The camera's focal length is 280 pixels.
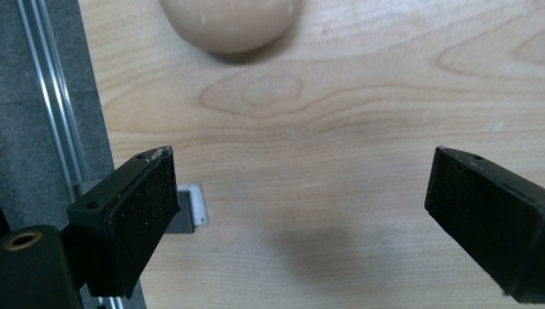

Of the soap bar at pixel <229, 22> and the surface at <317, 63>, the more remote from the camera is the surface at <317, 63>.
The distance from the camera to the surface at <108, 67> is 4.9 inches.
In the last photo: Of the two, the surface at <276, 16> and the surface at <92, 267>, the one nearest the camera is the surface at <92, 267>.
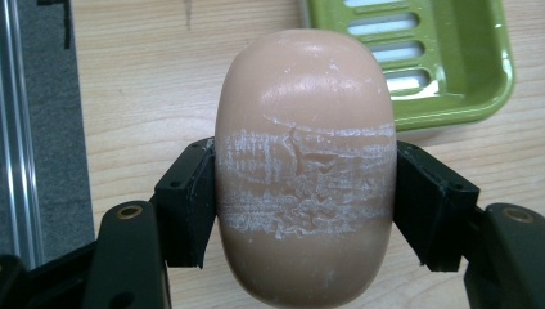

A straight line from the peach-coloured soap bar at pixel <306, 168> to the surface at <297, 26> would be 5.0 inches long.
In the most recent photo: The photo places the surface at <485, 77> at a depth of 5.4 inches.
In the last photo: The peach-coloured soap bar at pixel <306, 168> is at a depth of 2.9 inches.
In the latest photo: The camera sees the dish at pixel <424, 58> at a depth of 6.3 inches.
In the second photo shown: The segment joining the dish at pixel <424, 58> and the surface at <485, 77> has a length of 1.3 inches.
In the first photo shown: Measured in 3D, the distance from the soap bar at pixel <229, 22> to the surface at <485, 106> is 4.0 inches.
